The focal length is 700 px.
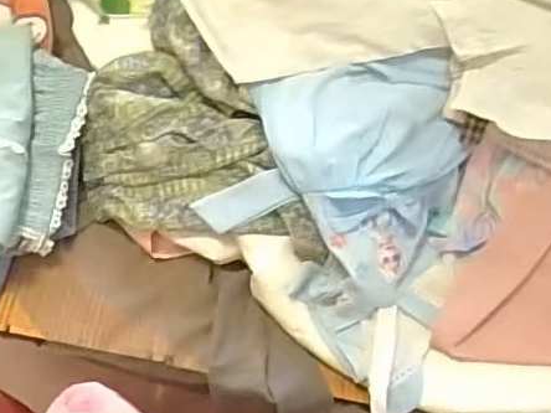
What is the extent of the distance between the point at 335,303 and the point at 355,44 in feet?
0.82

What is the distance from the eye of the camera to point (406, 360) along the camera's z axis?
2.208 feet

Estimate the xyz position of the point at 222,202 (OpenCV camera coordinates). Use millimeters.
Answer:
(-53, -3, 687)

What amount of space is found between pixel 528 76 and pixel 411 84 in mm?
117

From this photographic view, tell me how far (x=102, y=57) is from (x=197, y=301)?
28.5cm

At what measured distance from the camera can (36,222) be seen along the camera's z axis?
672 mm

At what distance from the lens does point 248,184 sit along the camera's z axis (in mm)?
687

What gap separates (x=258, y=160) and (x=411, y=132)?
14.5 cm

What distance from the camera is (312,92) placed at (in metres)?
0.69

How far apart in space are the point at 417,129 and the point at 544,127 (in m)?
0.12

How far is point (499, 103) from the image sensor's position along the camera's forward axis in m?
0.71

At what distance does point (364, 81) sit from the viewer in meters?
0.69

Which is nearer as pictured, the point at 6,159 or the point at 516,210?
the point at 6,159

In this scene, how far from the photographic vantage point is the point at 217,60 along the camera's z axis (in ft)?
2.27

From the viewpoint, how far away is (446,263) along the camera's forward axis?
726mm

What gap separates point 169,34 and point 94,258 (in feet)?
0.78

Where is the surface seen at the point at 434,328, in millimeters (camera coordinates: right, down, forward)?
(150, 117, 686)

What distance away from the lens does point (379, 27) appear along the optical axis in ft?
2.30

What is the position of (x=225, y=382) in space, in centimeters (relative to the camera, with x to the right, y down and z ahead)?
(-4.9, 17.1, 66.6)
